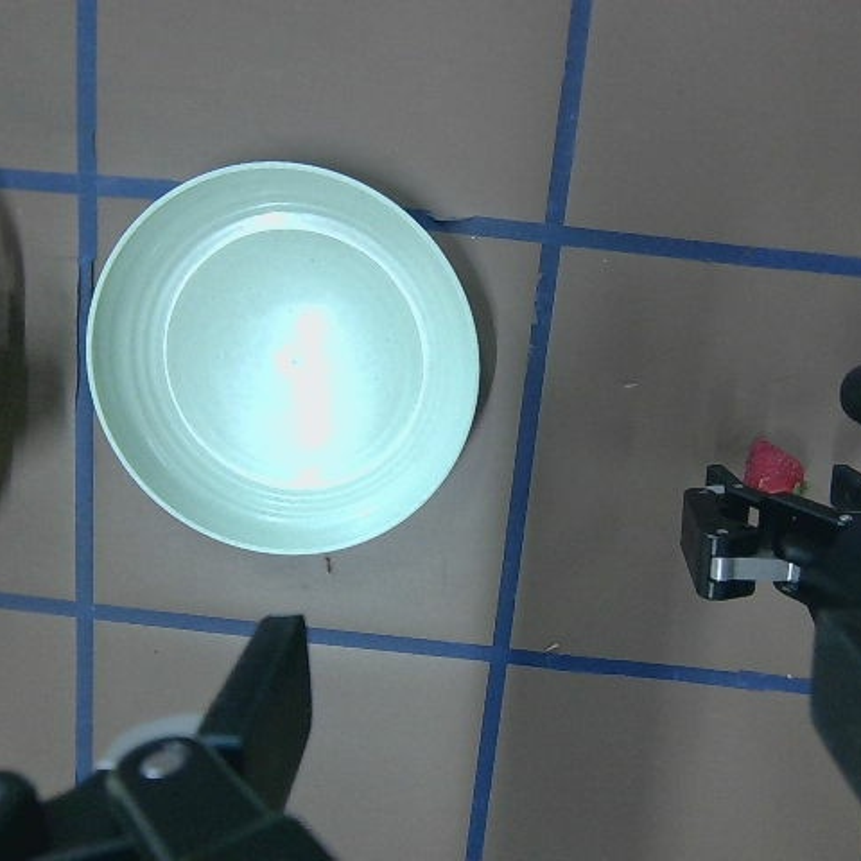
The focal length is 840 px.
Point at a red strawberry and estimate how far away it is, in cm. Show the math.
Position in the image: (774, 470)
Opposite edges: (746, 459), (802, 478)
Span in pixels = √((802 - 746)² + (478 - 459)²) = 59 px
True span ≈ 2.9 cm
Distance from the camera = focal length × true span / span in pixels = 840 × 2.9 / 59 = 41.3 cm
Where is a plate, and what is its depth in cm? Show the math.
Position in the image: (282, 357)
Opposite edges: (86, 357), (478, 357)
Span in pixels = 478 - 86 = 392 px
True span ≈ 19.7 cm
Distance from the camera = focal length × true span / span in pixels = 840 × 19.7 / 392 = 42.2 cm
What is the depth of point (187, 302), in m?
0.432
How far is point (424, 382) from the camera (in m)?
0.438
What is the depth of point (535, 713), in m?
0.490
